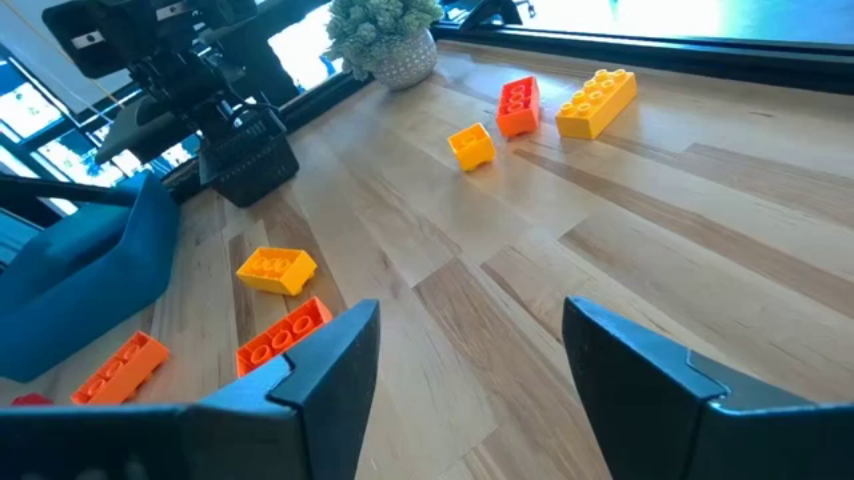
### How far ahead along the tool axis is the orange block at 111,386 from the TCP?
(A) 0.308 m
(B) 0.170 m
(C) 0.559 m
B

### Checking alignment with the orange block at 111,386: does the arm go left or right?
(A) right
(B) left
B

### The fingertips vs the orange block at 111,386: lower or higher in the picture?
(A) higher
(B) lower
A

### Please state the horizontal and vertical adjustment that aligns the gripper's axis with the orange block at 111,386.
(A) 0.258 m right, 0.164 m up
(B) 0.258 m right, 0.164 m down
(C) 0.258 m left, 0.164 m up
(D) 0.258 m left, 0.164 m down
D

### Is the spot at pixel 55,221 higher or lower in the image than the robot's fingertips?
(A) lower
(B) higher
B

